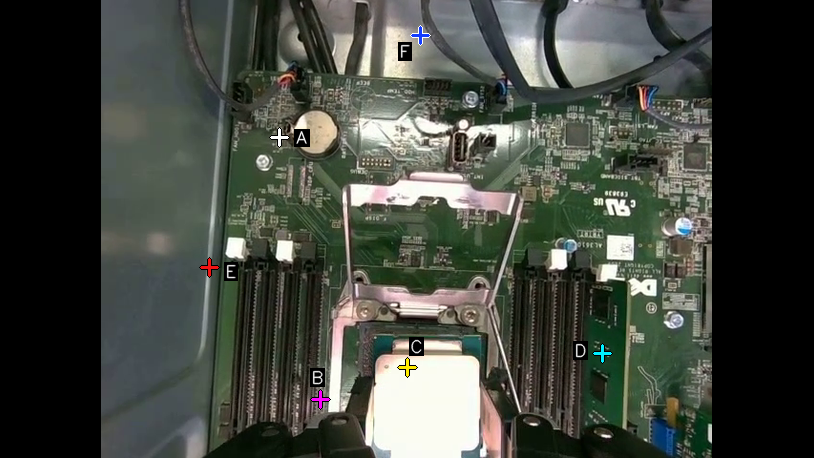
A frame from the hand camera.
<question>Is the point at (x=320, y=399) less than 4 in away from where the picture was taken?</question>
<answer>no</answer>
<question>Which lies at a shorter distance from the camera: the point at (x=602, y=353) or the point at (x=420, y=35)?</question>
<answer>the point at (x=602, y=353)</answer>
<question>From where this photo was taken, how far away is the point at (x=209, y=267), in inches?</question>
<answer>6.6 in</answer>
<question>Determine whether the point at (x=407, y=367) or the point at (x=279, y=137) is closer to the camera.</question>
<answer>the point at (x=407, y=367)</answer>
